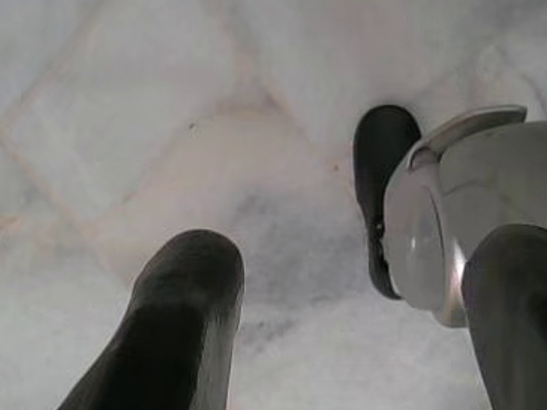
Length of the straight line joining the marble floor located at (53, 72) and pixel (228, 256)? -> approx. 0.567 m
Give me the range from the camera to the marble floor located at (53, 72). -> approx. 0.608 m
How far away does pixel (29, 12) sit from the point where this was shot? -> approx. 0.603 m
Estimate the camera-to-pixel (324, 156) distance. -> approx. 0.590 m
